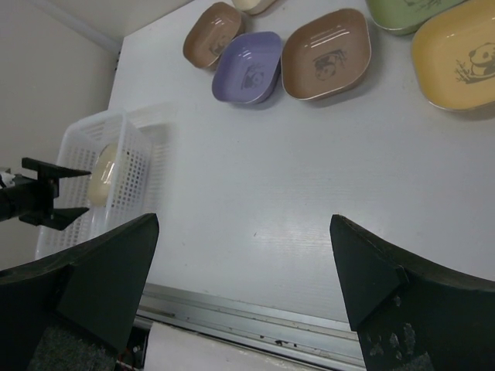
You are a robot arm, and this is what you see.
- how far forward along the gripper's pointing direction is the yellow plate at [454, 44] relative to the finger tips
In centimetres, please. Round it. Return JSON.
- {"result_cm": 32}
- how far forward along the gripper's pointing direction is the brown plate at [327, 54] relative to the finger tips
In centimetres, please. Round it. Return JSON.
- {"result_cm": 41}
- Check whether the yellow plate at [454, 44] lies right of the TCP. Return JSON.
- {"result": true}
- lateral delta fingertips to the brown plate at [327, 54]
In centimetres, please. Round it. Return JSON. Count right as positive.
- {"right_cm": 13}
